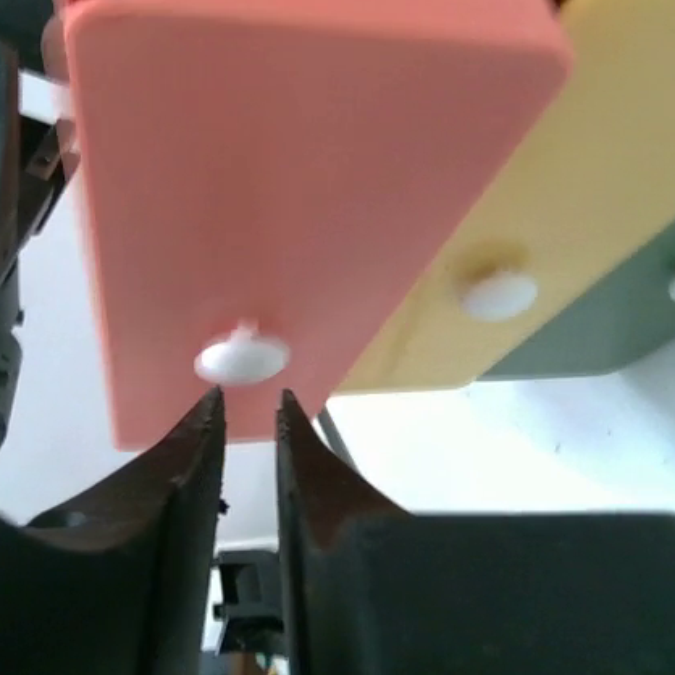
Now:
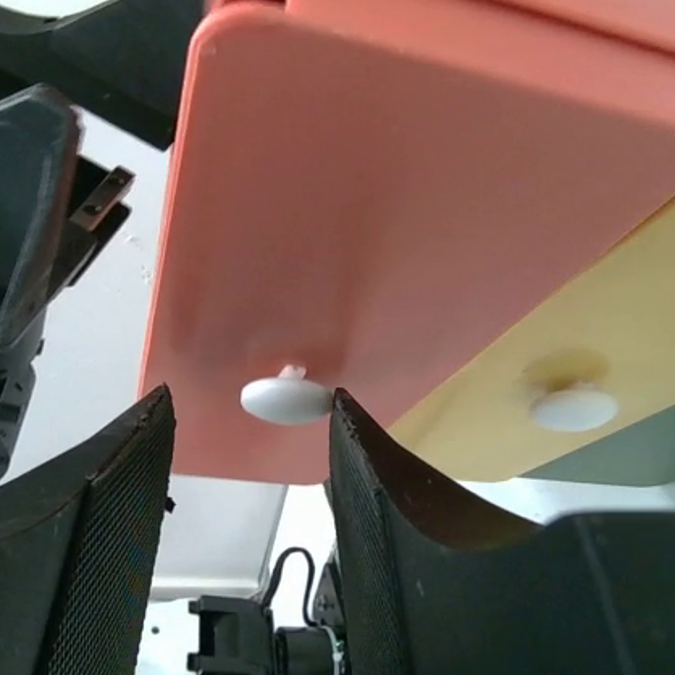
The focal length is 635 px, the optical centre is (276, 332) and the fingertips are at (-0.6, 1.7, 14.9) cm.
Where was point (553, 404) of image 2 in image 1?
[477, 296]
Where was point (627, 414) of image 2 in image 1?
[552, 294]
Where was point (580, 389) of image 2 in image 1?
[500, 277]
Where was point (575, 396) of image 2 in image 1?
[496, 284]
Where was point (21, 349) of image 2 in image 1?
[1, 309]
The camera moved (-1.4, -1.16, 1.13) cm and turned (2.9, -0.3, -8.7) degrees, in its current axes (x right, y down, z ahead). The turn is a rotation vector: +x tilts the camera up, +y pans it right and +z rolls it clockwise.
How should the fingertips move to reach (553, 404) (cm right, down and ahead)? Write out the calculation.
Same point in image 1: (477, 296)
Lens distortion: small
With the camera's turn undone = (477, 296) rotated by (-2.9, 0.3, 8.7) degrees = (481, 359)
Disparity in x = 481 - 553 = -72 px
Pixels from centre = 481 - 276 = 205 px
Depth = (focal length * move right - pixels from centre * move ahead) / disparity = (635 * (-1.4) - 205 * 1.13) / (-72) = (-889 - 231.65) / (-72) = -1120.65 / (-72) = 15.6 cm
Right of the camera = (x - centre x) * depth / focal length = (553 - 276) * 15.6 / 635 = 6.8 cm
Down from the camera = (y - centre y) * depth / focal length = (404 - 332) * 15.6 / 635 = 1.8 cm
From the fingertips = (right, down, depth) - fingertips = (6.8, 1.8, 15.6) - (-0.6, 1.7, 14.9) = (7.4, 0.1, 0.7) cm
Is that point where the fingertips would close? no
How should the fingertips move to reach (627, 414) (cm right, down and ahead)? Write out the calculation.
Same point in image 1: (552, 294)
Lens distortion: small
With the camera's turn undone = (552, 294) rotated by (-2.9, 0.3, 8.7) degrees = (556, 369)
Disparity in x = 556 - 627 = -71 px
Pixels from centre = 556 - 276 = 280 px
Depth = (focal length * move right - pixels from centre * move ahead) / disparity = (635 * (-1.4) - 280 * 1.13) / (-71) = (-889 - 316.4) / (-71) = -1205.4 / (-71) = 17.0 cm
Right of the camera = (x - centre x) * depth / focal length = (627 - 276) * 17.0 / 635 = 9.4 cm
Down from the camera = (y - centre y) * depth / focal length = (414 - 332) * 17.0 / 635 = 2.2 cm
From the fingertips = (right, down, depth) - fingertips = (9.4, 2.2, 17.0) - (-0.6, 1.7, 14.9) = (10.0, 0.5, 2.1) cm
Is that point where the fingertips would close? no
